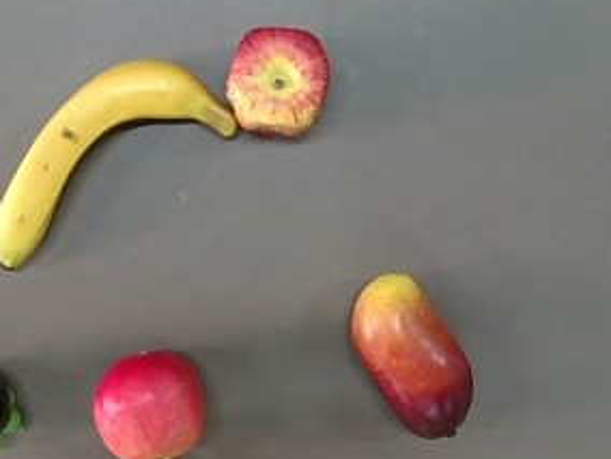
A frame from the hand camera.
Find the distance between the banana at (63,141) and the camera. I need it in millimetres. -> Depth: 536 millimetres.
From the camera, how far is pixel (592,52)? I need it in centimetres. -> Depth: 58.9 centimetres.
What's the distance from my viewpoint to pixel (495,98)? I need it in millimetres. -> Approximately 589 millimetres.
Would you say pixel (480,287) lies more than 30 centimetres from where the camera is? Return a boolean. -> True
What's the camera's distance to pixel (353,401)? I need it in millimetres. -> Around 612 millimetres.
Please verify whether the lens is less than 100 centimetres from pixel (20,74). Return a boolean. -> True
